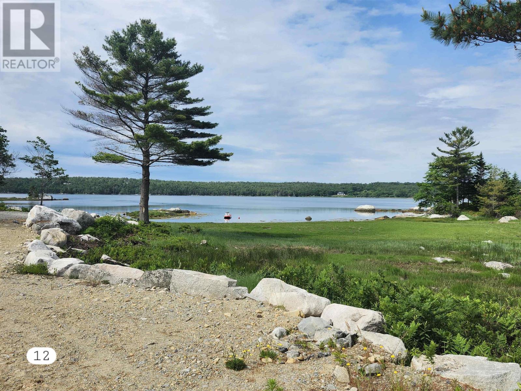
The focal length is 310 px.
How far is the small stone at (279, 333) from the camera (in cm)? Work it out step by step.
Endpoints: (271, 333), (287, 333)
Physical size ≈ 23.7 cm
Size in pixels = 287 − 271 = 16 px
Distance from the camera = focal length × physical size / size in pixels = 310 × 23.7 / 16 = 459.2 cm
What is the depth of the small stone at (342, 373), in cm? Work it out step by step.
Endpoints: (341, 366), (341, 382)
Physical size ≈ 19.0 cm
Size in pixels = 382 − 366 = 16 px
Distance from the camera = focal length × physical size / size in pixels = 310 × 19.0 / 16 = 368.1 cm
